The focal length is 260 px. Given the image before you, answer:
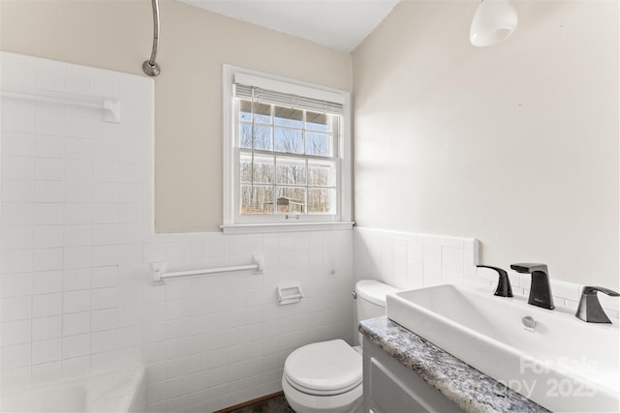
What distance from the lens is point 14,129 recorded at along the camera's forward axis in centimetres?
123

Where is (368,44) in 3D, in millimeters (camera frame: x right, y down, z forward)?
(424, -1178, 1882)

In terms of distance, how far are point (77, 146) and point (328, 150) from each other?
1533 millimetres

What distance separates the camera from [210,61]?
5.39 ft

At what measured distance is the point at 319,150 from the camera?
201cm

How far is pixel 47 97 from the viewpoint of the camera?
1270 millimetres

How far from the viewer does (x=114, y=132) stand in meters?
1.41

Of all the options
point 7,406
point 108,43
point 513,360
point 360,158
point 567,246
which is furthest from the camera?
point 360,158

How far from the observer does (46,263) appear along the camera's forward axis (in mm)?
1282

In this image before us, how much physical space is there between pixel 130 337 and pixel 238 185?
1049 millimetres

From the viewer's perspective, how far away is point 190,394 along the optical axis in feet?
5.04

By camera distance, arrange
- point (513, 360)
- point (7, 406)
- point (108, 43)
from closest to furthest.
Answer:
point (513, 360) → point (7, 406) → point (108, 43)

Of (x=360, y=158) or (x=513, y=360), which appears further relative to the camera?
(x=360, y=158)

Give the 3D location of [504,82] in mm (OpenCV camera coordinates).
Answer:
(795, -507, 1063)

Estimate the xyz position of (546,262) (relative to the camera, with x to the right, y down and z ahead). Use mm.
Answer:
(852, 202, 935)

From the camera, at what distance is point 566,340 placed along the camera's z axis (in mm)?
765

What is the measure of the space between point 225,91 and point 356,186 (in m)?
1.13

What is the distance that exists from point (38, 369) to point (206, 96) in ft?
5.50

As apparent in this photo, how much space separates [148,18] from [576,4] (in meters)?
1.97

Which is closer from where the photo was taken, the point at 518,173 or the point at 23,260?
the point at 518,173

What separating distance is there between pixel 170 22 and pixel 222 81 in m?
0.42

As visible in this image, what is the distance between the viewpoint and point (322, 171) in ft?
6.64

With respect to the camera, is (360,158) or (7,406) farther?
(360,158)
